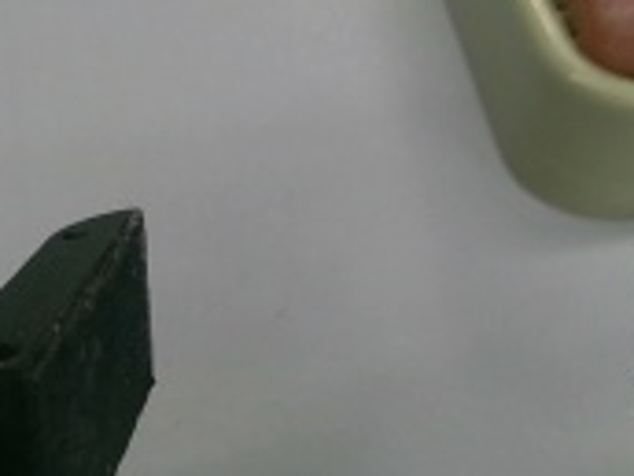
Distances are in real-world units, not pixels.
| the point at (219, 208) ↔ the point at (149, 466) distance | 57 mm |
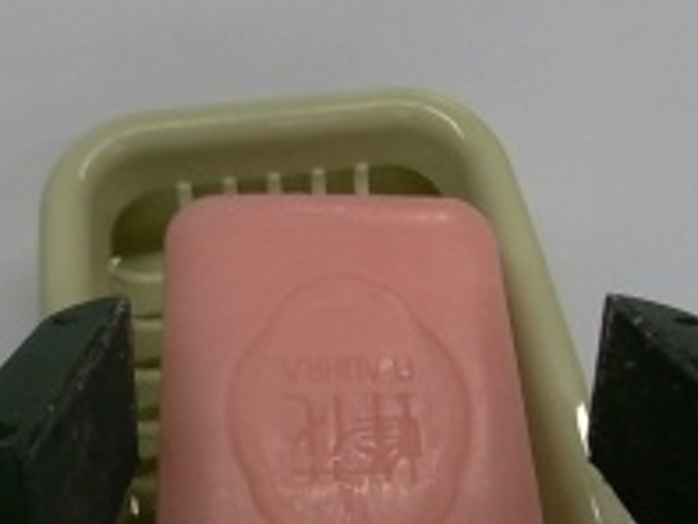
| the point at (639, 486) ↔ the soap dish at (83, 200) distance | 96 mm |
